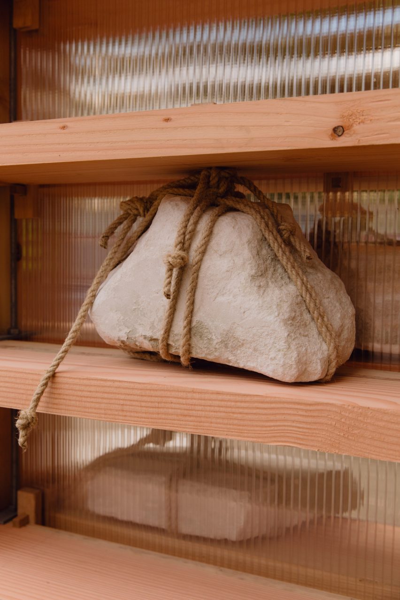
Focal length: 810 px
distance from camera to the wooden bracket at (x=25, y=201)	92.6 cm
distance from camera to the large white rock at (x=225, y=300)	67.5 cm
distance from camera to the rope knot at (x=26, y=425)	68.1 cm
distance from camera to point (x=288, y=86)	81.2 cm
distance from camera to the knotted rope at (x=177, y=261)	66.9 cm
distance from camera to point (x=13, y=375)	71.9 cm
